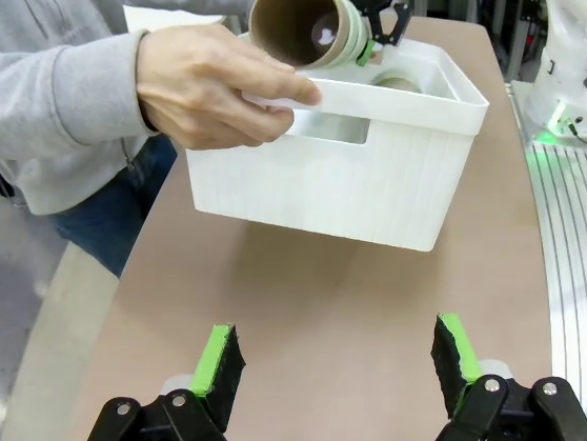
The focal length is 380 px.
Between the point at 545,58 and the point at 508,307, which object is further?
the point at 545,58

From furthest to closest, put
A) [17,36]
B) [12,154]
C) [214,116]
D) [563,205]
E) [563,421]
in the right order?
[563,205] > [17,36] > [12,154] > [214,116] > [563,421]

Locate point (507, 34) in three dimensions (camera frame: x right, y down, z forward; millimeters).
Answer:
(1438, -1252, 2060)

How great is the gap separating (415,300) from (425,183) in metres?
0.191

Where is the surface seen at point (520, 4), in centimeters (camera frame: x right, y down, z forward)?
(123.8, -118.0, 157.9)

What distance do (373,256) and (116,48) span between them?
393 millimetres

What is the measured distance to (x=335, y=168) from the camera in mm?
333

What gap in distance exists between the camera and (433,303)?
449 millimetres

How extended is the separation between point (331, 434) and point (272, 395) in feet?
0.270

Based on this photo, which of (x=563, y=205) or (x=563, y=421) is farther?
(x=563, y=205)

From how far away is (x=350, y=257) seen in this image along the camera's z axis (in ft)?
1.648

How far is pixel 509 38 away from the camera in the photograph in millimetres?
2031

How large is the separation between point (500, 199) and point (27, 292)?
2.119 meters

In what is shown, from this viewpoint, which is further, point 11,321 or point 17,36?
point 11,321

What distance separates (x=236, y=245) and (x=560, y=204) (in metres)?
0.649

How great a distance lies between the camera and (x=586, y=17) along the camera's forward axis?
514mm

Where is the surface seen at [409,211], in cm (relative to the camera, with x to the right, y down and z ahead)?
(10.9, -0.9, 34.7)

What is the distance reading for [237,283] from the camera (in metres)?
0.503

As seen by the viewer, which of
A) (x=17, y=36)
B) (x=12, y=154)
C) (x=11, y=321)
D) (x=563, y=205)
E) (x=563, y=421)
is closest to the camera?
(x=563, y=421)

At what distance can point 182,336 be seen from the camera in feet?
1.532

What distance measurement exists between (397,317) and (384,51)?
35.3 cm

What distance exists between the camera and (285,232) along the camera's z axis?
1.771 feet

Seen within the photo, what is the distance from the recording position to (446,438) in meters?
0.071
